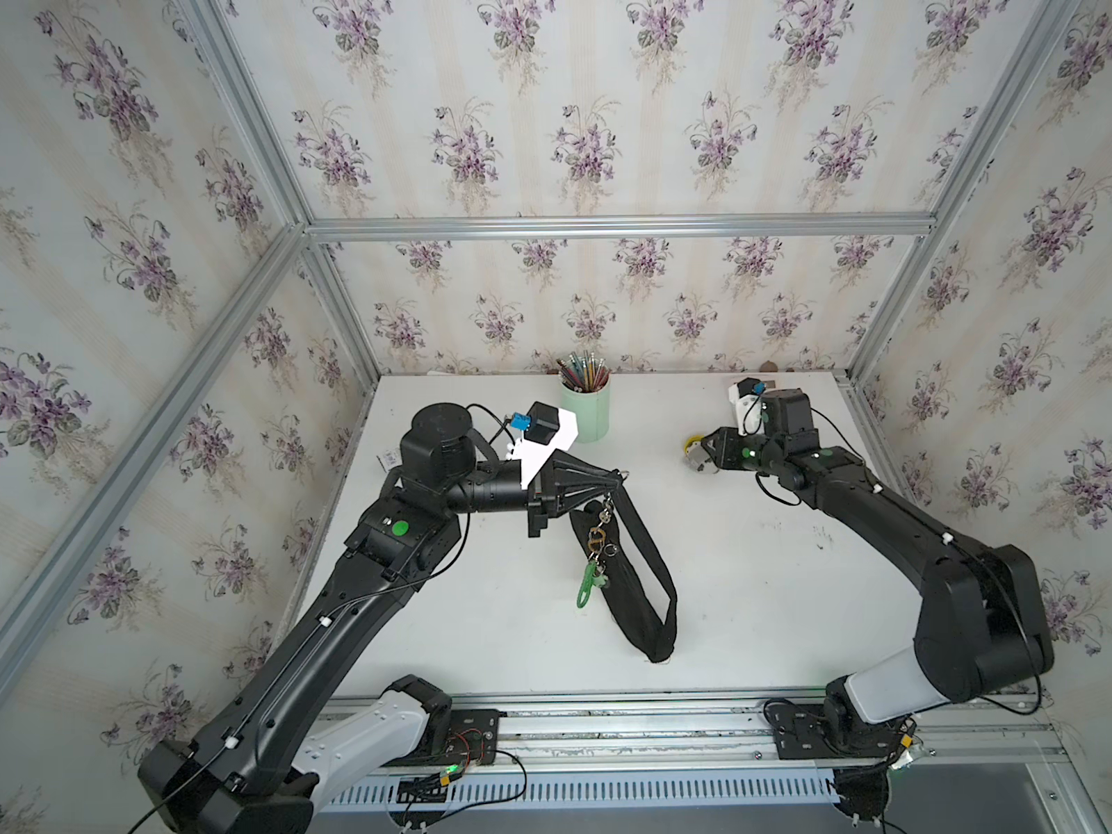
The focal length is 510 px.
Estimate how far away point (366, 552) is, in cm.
46.7
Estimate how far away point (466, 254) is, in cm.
104.6
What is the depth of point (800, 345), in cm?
122.9
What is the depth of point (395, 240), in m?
1.02
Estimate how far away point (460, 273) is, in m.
1.08
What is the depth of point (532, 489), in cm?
52.5
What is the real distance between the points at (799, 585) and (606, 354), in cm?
65.5
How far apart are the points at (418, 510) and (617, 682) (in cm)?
51.8
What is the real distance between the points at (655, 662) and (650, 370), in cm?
71.0
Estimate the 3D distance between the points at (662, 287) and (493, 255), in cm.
36.6
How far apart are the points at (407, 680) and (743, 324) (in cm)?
96.0
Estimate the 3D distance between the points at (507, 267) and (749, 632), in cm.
84.1
